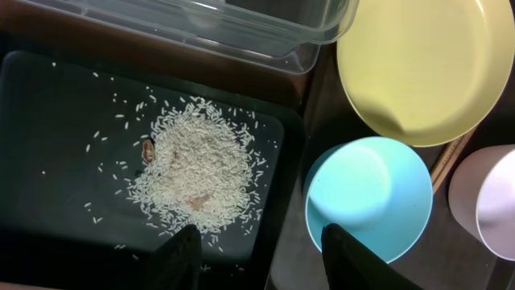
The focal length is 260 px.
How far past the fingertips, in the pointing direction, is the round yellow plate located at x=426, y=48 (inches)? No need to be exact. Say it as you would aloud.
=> eight inches
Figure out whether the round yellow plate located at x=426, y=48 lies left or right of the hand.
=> right
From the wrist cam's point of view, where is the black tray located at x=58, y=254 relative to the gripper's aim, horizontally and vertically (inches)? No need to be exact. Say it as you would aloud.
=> left seven inches; down five inches
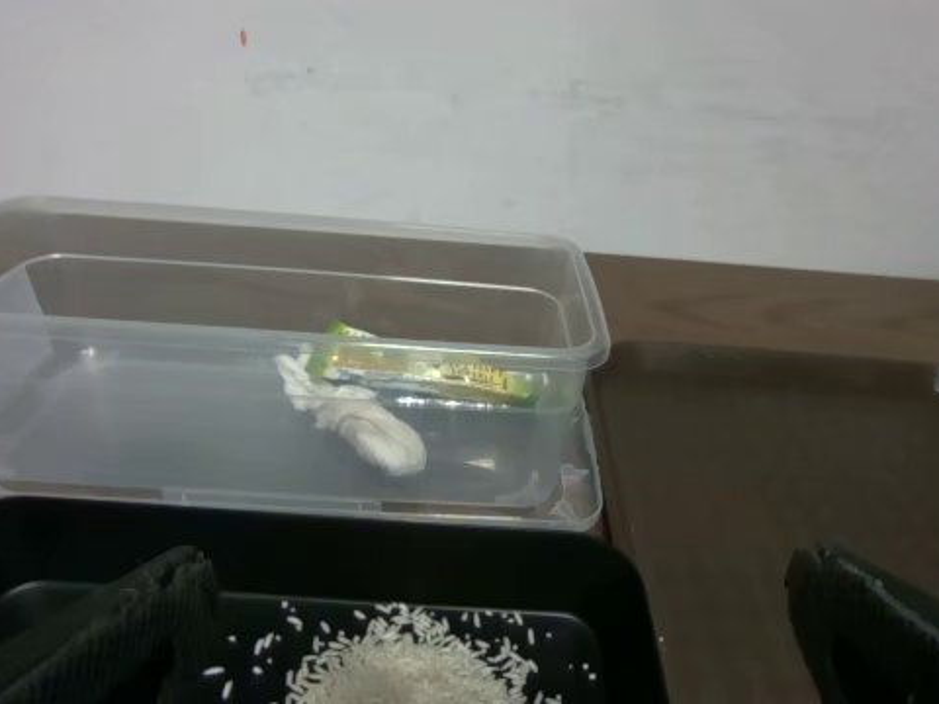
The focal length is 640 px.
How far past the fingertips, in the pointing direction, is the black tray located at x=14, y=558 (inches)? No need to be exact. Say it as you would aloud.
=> five inches
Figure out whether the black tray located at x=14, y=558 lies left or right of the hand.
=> left
